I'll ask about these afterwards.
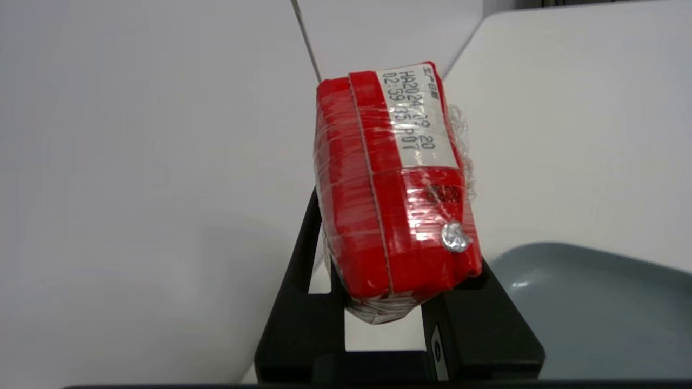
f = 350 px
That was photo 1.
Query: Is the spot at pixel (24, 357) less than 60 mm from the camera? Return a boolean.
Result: False
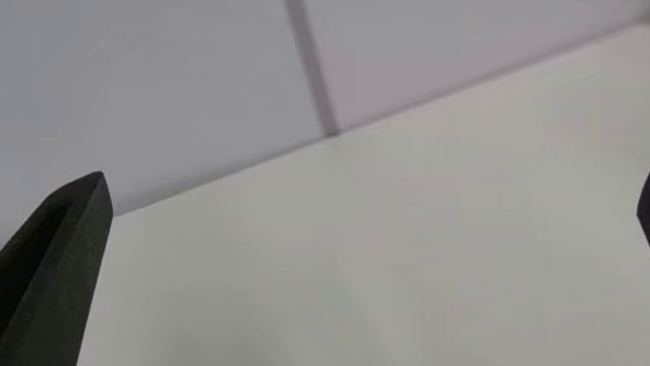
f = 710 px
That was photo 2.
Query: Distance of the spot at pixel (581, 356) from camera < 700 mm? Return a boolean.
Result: True
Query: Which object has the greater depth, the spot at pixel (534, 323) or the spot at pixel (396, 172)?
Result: The spot at pixel (396, 172)
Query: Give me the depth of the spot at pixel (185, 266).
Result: 523 mm
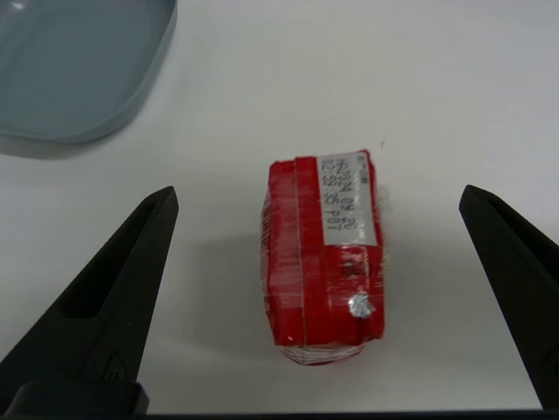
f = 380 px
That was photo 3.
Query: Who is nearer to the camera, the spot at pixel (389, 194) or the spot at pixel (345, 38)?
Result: The spot at pixel (389, 194)
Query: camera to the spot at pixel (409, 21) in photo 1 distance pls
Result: 348 mm
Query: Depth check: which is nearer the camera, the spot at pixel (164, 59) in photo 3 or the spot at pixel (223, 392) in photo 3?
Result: The spot at pixel (223, 392) in photo 3
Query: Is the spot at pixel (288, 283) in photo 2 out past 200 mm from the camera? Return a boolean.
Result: True
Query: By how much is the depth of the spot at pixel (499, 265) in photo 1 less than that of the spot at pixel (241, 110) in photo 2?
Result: 308 mm
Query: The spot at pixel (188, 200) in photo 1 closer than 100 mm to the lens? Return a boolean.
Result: False
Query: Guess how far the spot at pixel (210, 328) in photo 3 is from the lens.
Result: 169 mm
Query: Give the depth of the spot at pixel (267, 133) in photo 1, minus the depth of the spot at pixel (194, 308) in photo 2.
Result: -266 mm
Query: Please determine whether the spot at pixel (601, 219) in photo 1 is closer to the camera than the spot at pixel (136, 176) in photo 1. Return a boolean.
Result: False
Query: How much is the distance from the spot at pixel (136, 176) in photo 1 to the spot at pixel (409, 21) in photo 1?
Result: 295 mm
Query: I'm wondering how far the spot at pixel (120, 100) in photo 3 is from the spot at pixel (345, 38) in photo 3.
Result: 137 mm
